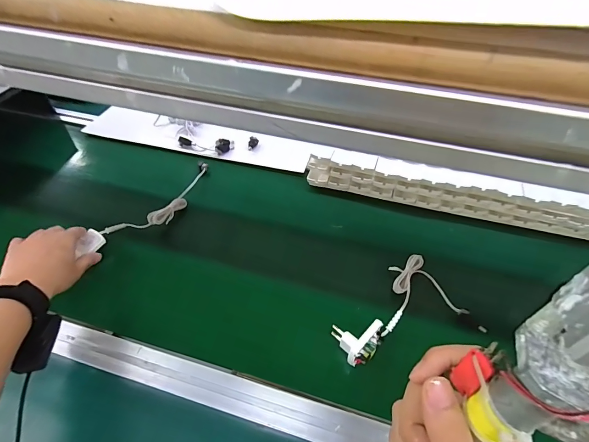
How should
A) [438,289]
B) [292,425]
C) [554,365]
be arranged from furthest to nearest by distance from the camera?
1. [438,289]
2. [292,425]
3. [554,365]

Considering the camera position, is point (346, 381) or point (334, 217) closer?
point (346, 381)

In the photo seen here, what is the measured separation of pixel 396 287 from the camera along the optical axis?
49.8 cm

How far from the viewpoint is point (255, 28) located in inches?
4.55

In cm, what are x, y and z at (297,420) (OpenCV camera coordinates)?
(0.4, 23.0, 39.7)

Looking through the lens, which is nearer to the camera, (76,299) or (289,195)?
(76,299)

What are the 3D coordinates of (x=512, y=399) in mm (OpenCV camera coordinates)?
(106, 87, 167)

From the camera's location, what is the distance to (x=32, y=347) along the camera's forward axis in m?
0.370

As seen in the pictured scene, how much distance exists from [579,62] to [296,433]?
41.4 centimetres

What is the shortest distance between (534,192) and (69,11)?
0.631m

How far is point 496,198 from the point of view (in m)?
0.565

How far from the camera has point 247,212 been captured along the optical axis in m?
0.674

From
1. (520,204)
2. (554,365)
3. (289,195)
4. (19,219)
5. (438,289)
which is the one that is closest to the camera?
(554,365)

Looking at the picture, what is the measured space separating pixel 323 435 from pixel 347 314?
0.539 ft

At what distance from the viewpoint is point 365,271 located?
0.528 metres

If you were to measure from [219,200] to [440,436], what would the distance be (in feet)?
1.813

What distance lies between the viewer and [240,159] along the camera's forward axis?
72.5cm

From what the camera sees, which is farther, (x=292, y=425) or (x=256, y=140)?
(x=256, y=140)

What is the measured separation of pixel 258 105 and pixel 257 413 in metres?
0.382

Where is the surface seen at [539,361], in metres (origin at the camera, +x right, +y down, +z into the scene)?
(0.108, 0.062, 0.151)

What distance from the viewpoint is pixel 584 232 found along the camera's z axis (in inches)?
22.41

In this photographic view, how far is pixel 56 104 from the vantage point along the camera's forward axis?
2.648 feet

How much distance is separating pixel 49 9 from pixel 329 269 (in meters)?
0.459
